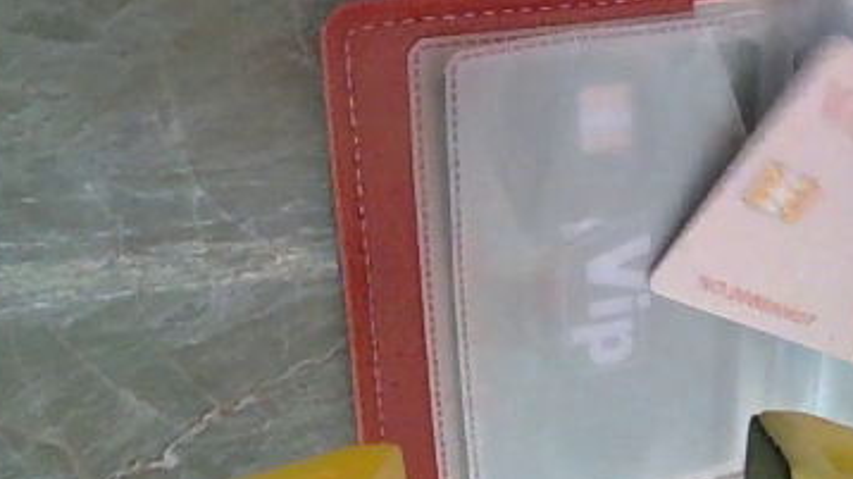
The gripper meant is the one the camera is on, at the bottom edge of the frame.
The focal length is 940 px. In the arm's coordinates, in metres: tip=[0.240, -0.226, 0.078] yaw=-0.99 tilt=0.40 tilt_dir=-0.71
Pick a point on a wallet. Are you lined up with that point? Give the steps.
Wallet: at (530, 134)
Going straight down, the gripper lands at: (432, 217)
Gap right in the image ≈ 0.015 m
Gap up in the image ≈ 0.013 m
Image right, in the arm's axes = (cos(yaw), sin(yaw)) = (cos(-0.99), sin(-0.99)) = (0.549, -0.836)
Image up, in the arm's axes = (-sin(yaw), cos(yaw)) = (0.836, 0.549)
Move = gap right · image right + gap up · image up = 0.015 · (0.549, -0.836) + 0.013 · (0.836, 0.549) = (0.019, -0.005) m
Goal = tip + move = (0.240, -0.226) + (0.019, -0.005) = (0.259, -0.231) m
Distance to move = √(0.019² + (-0.005)²) = 0.01965 m
Lined up (within 0.02 m)? 0.01965 < 0.02, so yes
